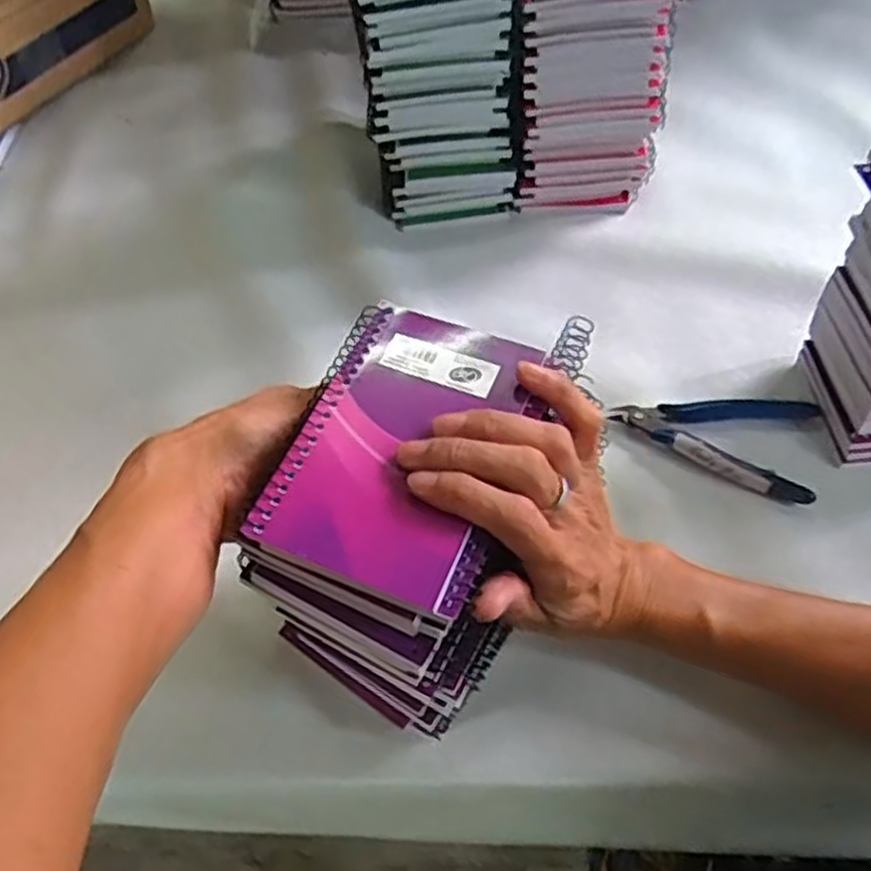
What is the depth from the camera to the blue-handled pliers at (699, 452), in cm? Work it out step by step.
Opposite edges: (607, 411), (817, 417)
Physical span parallel to the image plane ≈ 12.4 cm
Span in the image = sqrt((817 - 607)^2 + (417 - 411)^2) = 210 px
Focal length ≈ 800 px
Distance = focal length * physical span / span in the image = 800 * 12.4 / 210 = 47.2 cm
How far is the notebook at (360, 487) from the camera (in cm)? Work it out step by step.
Opposite edges: (452, 322), (346, 587)
Physical span parallel to the image plane ≈ 11.7 cm
Span in the image = sqrt((452 - 346)^2 + (587 - 322)^2) = 285 px
Distance = focal length * physical span / span in the image = 800 * 11.7 / 285 = 32.8 cm
